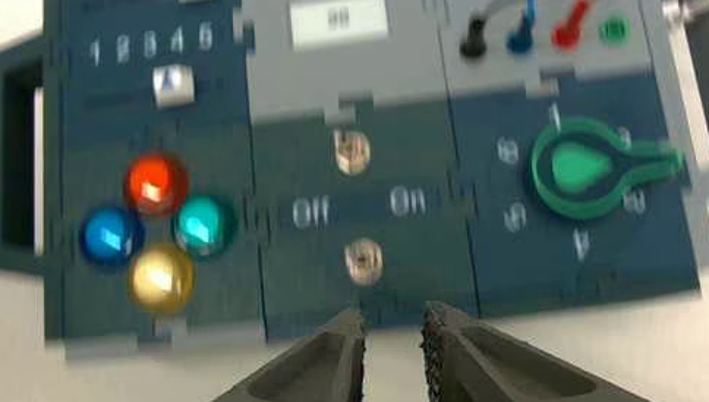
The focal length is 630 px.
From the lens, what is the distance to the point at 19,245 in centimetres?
32.1

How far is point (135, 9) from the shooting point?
13.00 inches

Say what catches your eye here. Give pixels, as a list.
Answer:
- blue wire (531, 0)

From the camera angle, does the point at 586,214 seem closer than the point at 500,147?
Yes

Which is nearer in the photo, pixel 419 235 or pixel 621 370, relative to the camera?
pixel 419 235

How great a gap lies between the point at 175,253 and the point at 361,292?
0.091 m

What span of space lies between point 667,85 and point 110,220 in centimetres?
27.2

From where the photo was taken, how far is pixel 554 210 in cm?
28.6

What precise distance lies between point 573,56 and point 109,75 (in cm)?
23.4

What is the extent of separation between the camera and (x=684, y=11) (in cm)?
30.2

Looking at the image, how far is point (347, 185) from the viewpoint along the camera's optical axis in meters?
0.299

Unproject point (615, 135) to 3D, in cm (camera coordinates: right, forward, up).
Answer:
(11.4, 27.0, 2.8)

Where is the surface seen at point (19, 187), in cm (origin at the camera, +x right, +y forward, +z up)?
(-17.8, 33.1, 0.7)

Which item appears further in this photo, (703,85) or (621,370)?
(621,370)

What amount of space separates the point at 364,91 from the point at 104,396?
243 mm

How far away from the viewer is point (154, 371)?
37.7 cm

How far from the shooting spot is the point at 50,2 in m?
0.336

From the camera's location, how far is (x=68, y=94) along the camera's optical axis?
0.324 metres
